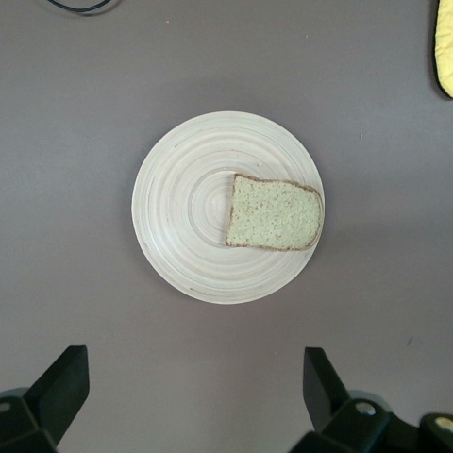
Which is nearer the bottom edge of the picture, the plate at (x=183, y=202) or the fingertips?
the fingertips

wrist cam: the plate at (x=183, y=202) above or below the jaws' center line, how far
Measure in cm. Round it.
up: 7

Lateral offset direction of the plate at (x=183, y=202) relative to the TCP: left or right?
left

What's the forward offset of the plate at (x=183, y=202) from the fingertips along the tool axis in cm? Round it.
43

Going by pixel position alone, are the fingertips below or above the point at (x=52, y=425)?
above

